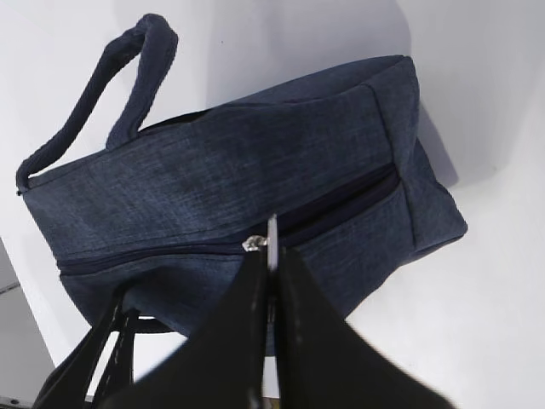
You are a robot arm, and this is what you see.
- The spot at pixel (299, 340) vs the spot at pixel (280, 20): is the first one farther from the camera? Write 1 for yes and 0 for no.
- 0
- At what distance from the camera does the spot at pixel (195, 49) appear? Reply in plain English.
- The depth is 0.405 metres.
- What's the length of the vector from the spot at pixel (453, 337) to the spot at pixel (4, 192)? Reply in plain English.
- 0.683 metres
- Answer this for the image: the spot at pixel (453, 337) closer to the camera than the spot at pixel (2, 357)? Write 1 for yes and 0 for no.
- 1
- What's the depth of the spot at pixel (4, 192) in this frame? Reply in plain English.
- Roughly 0.683 metres.
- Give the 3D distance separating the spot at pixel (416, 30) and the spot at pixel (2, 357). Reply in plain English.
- I get 1.241 metres.
